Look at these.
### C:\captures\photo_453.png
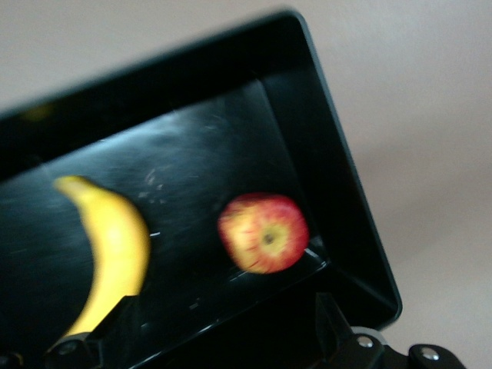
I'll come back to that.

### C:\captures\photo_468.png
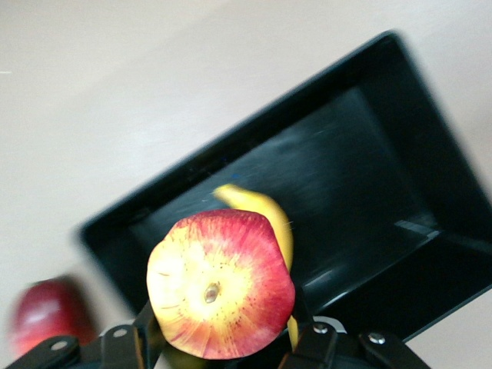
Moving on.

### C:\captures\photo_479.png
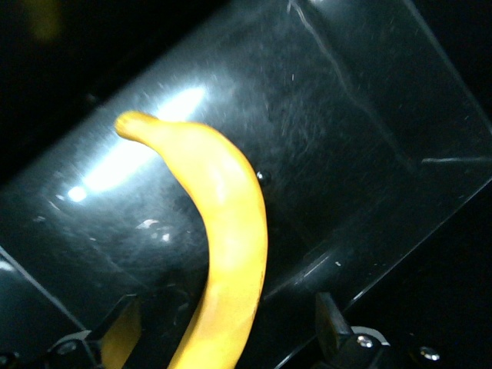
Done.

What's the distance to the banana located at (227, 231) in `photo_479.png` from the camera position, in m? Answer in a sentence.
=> The camera is separated from the banana located at (227, 231) in `photo_479.png` by 0.156 meters.
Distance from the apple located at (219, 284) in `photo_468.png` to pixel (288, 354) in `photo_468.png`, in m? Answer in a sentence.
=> From pixel (288, 354) in `photo_468.png` to the apple located at (219, 284) in `photo_468.png` it is 0.041 meters.
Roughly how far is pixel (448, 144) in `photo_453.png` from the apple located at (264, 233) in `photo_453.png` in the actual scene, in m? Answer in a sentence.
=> Measured in 3D, the distance from pixel (448, 144) in `photo_453.png` to the apple located at (264, 233) in `photo_453.png` is 0.262 meters.
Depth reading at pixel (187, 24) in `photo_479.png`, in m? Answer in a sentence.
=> The depth at pixel (187, 24) in `photo_479.png` is 0.177 meters.
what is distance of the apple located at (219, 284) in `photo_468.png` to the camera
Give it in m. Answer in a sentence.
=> The apple located at (219, 284) in `photo_468.png` lies at roughly 0.121 meters from the camera.
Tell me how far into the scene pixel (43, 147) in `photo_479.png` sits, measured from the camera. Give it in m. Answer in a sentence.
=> The distance from the camera to pixel (43, 147) in `photo_479.png` is 0.173 meters.
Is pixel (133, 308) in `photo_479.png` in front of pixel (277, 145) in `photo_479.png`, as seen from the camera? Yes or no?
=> yes
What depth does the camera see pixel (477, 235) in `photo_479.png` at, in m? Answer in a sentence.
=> Along the camera's viewing axis, pixel (477, 235) in `photo_479.png` is 0.187 meters out.
